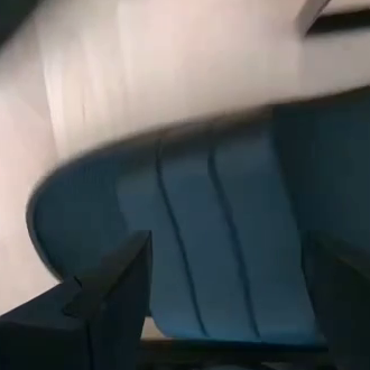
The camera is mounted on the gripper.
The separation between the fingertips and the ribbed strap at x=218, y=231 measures 0.041 m.
